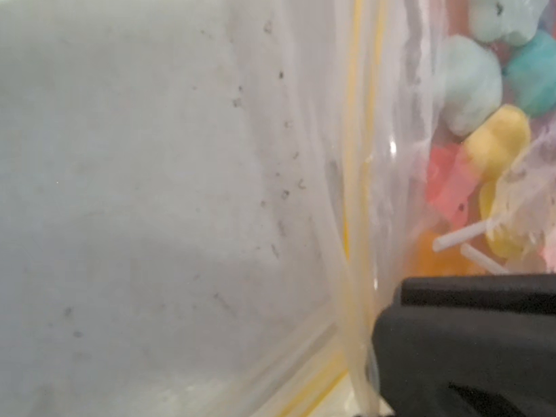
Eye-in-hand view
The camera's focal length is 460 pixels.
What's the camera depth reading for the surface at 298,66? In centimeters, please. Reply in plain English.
The camera is 9.5 centimeters from the surface at 298,66.
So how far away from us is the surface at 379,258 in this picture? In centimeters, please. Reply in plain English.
Somewhere near 11.0 centimeters.
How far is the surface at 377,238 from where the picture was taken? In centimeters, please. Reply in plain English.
I'd estimate 10.9 centimeters.
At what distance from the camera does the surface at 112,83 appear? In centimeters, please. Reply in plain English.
The camera is 8.0 centimeters from the surface at 112,83.
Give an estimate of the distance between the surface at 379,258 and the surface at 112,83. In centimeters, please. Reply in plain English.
Best guess: 6.6 centimeters.
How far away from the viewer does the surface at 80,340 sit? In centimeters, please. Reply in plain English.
Its depth is about 8.5 centimeters.
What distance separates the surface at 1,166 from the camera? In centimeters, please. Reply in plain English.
The surface at 1,166 sits about 7.6 centimeters away.
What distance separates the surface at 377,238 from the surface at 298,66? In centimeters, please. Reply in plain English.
About 4.2 centimeters, straight-line.
